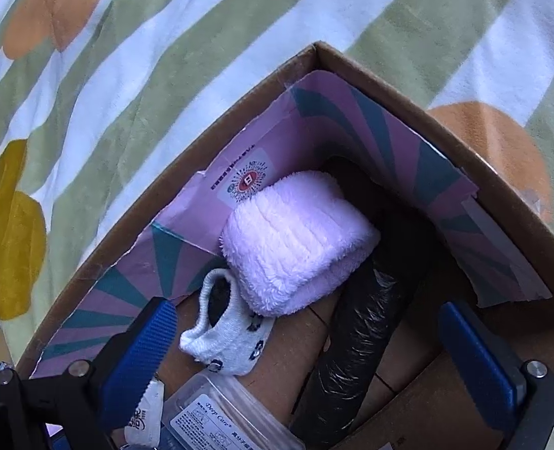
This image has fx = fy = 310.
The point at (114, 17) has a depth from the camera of 0.248 m.
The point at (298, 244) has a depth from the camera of 0.135 m.
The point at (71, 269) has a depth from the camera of 0.237 m.
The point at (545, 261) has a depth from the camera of 0.080 m.
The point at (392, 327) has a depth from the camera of 0.154 m.
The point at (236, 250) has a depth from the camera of 0.143 m.
